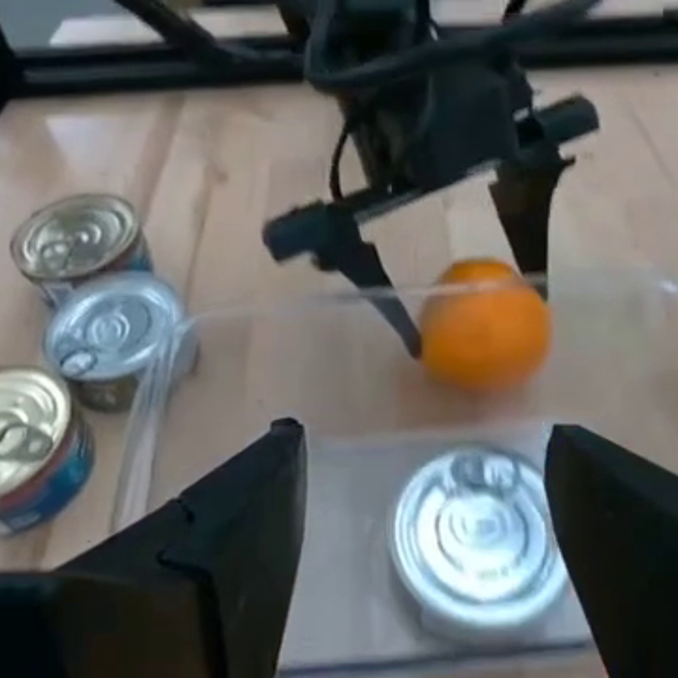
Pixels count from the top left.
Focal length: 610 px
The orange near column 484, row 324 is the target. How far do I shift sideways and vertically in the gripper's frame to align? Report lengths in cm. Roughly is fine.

5 cm right, 5 cm down

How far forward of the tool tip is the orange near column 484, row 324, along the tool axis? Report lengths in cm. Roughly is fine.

21 cm

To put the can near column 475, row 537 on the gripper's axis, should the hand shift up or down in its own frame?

down

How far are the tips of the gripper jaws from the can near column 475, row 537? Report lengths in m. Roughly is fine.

0.17 m

